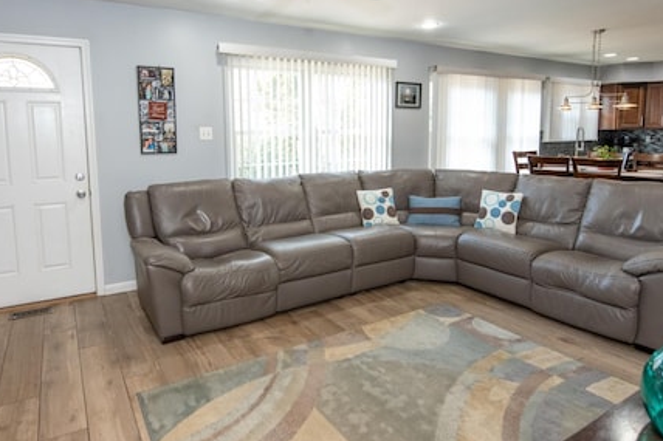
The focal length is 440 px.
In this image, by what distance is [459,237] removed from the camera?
3.92 meters

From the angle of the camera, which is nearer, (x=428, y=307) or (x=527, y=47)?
(x=428, y=307)

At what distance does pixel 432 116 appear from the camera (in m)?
5.51

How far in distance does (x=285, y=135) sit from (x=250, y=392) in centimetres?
274

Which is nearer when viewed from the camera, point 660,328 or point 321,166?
point 660,328

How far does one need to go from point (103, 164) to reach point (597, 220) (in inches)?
161

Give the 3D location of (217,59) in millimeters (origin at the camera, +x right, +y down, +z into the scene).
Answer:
(-1059, -1499, 3955)

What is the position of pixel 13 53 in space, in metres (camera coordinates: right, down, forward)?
(-2.39, -1.26, 3.17)

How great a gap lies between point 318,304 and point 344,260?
0.40 meters

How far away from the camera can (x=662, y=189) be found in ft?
10.9

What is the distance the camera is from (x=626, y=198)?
3.47 m

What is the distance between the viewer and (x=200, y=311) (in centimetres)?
299

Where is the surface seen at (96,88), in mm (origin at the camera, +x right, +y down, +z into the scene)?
(-1927, -1084, 3503)

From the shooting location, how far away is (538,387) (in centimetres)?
242

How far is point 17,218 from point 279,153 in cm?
229

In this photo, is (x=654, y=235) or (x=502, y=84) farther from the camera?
(x=502, y=84)

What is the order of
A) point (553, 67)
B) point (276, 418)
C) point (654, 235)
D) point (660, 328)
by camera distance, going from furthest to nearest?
point (553, 67) → point (654, 235) → point (660, 328) → point (276, 418)

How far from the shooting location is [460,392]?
2389mm

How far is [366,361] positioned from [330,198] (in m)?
1.86

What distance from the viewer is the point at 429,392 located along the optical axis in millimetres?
2388

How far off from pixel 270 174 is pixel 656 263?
321cm

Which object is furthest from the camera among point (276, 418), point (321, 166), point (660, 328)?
point (321, 166)

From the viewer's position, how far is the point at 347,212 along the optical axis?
429 centimetres
